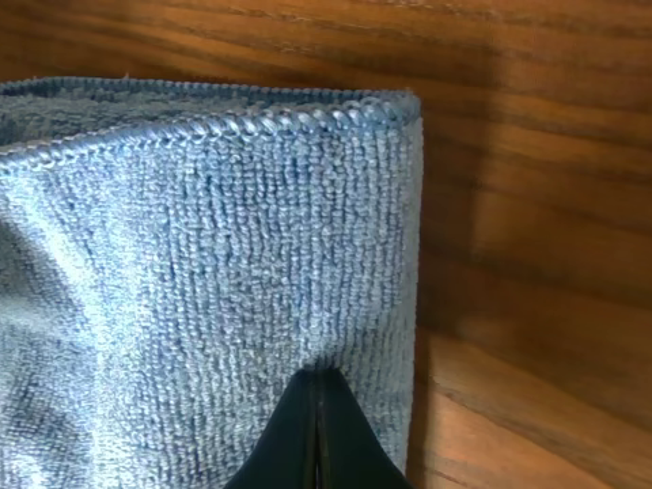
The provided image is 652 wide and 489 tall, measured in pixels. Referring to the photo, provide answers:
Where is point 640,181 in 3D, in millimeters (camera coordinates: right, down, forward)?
(63, -13, 90)

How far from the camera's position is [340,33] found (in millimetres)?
105

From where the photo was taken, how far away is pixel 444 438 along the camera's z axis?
0.11 metres

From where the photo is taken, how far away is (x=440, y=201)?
103 mm

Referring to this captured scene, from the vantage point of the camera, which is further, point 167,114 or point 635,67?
point 167,114

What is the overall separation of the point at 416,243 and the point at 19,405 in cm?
13.5

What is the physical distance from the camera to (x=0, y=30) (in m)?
0.14

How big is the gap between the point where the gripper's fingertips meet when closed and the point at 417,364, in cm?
3.1

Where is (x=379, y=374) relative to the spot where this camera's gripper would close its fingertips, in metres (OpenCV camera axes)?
(0.016, -0.004, 0.008)

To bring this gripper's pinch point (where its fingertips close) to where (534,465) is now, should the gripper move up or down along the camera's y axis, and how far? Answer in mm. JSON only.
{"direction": "down", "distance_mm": 17}

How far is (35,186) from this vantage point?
10.7 centimetres

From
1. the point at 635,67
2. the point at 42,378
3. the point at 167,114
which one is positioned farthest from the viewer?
the point at 42,378

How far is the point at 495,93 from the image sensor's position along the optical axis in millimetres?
96

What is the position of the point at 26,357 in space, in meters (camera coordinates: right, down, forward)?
(-0.095, 0.036, 0.136)

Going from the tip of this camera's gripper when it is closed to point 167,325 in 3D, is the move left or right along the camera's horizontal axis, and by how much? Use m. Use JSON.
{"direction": "left", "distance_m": 0.036}

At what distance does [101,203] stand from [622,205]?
0.380ft

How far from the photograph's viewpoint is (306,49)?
0.356ft

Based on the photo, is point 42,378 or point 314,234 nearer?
point 314,234

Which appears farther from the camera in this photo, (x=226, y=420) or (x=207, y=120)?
(x=226, y=420)

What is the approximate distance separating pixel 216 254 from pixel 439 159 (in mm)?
55

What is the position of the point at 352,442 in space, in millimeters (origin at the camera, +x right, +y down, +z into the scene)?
(4, 29, 64)

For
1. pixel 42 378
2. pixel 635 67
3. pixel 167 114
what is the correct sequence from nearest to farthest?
pixel 635 67 < pixel 167 114 < pixel 42 378

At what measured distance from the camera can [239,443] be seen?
0.372ft

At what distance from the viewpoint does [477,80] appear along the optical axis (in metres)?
0.10

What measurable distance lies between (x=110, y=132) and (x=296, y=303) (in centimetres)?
5.7

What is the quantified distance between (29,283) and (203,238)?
6.3 centimetres

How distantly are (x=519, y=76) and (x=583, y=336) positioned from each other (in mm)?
58
